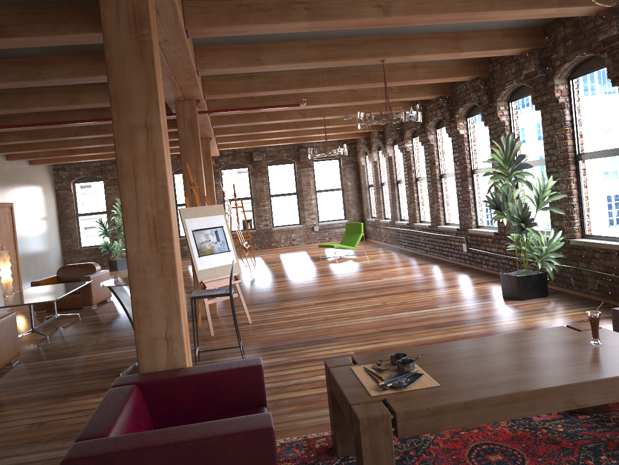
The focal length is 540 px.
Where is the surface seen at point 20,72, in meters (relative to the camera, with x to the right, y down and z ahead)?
(-3.18, -1.48, 5.89)

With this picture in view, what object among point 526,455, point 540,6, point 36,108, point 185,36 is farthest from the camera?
point 36,108

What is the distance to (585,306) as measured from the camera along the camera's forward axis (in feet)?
19.9

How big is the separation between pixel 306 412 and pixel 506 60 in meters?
5.96

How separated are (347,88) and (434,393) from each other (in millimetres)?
6162

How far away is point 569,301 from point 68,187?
14291mm

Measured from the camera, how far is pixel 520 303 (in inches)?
256

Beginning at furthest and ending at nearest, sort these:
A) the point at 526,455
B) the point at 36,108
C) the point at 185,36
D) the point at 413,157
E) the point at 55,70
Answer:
the point at 413,157
the point at 36,108
the point at 55,70
the point at 185,36
the point at 526,455

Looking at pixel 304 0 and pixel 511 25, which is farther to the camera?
pixel 511 25

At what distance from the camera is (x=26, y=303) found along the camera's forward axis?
6.82m

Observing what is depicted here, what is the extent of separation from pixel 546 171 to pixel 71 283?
7.21 meters

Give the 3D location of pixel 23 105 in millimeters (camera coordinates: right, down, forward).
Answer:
(-3879, -1392, 7272)

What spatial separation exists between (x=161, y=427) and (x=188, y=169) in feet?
14.3

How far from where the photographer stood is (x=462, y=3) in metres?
5.07

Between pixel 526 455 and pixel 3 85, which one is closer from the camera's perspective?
pixel 526 455

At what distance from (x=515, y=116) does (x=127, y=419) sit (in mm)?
7142

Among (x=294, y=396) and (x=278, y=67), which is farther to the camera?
(x=278, y=67)

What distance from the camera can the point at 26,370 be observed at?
5.72m

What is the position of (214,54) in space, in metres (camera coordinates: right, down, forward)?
(-1.10, -1.76, 6.18)

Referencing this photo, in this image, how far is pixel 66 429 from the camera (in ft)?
13.1

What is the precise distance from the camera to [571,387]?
8.21 feet

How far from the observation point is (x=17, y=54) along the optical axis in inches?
228

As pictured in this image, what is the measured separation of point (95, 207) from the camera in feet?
53.9
